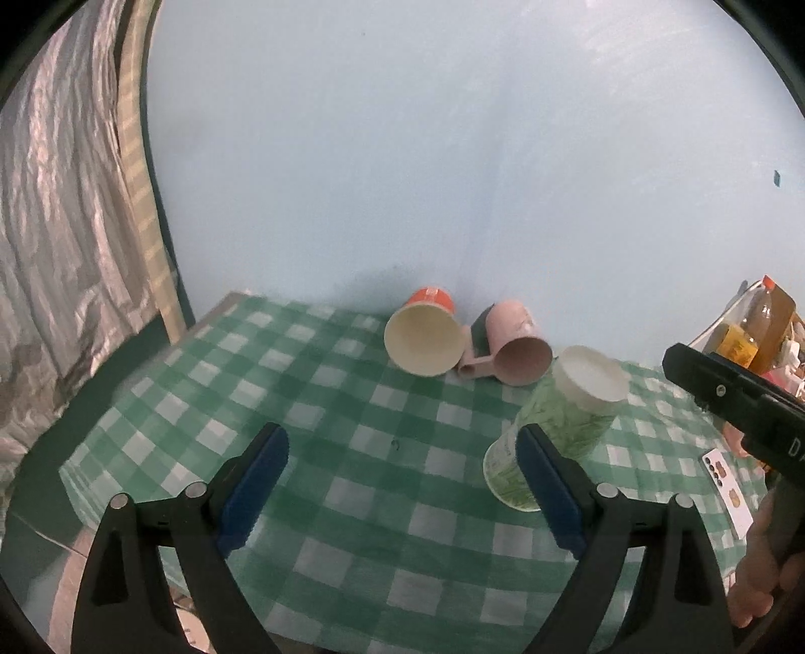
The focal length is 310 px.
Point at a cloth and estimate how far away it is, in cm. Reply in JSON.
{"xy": [381, 544], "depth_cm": 20.0}
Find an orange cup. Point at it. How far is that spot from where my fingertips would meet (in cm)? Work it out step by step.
Where the fingertips would meet: at (399, 420), depth ≈ 13.1 cm
Orange cup: at (423, 337), depth ≈ 34.6 cm
Forward = object depth - fingertip depth = 34.6 - 13.1 = 21.5 cm
Right of the fingertips ≈ 2.6 cm
Down from the fingertips ≈ -3.7 cm
Distance = sqrt(forward^2 + right^2 + down^2) = sqrt(21.5^2 + 2.6^2 + (-3.7)^2) = 22.0 cm
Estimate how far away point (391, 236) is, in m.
0.393
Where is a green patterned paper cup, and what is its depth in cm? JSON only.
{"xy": [574, 403], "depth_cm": 17.4}
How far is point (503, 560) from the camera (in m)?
0.192
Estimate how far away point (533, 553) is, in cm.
19.6
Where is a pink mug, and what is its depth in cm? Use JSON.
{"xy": [504, 343], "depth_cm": 33.5}
